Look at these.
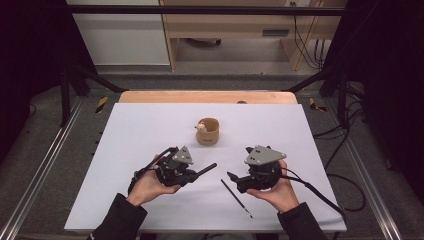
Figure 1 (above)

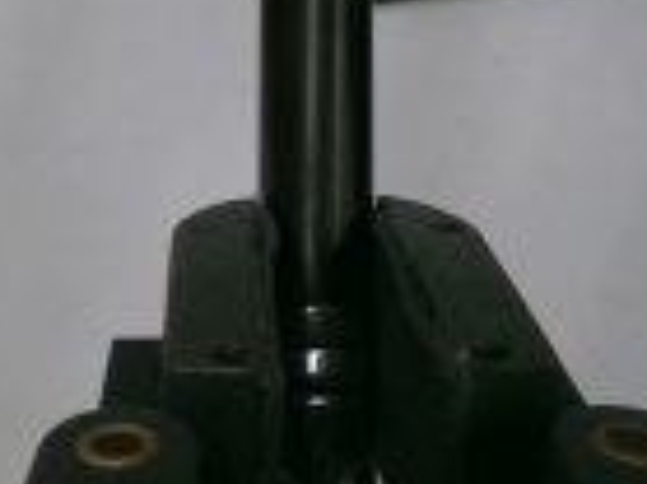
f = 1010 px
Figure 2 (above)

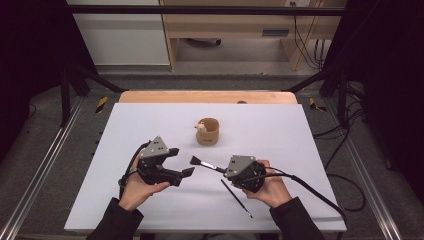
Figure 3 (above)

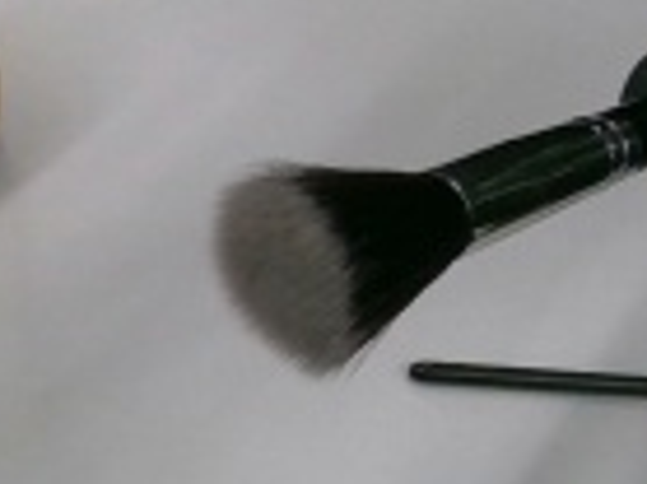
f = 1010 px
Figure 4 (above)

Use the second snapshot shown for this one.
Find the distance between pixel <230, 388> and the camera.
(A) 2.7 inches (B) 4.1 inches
(A) 2.7 inches
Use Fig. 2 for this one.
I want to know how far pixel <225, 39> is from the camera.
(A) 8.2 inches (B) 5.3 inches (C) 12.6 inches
(A) 8.2 inches
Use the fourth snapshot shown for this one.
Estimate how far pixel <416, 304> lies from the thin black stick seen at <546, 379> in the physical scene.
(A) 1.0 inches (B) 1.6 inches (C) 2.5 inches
(B) 1.6 inches
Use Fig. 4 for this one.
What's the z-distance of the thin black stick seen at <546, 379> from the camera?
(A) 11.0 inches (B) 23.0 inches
(A) 11.0 inches
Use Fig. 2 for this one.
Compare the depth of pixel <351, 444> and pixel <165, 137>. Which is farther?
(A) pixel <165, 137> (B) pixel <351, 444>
(A) pixel <165, 137>
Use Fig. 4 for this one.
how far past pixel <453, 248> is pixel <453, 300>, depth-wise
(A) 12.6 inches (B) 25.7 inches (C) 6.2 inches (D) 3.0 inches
(C) 6.2 inches
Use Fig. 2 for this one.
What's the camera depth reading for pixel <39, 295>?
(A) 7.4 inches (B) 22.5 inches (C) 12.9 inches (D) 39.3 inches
(A) 7.4 inches
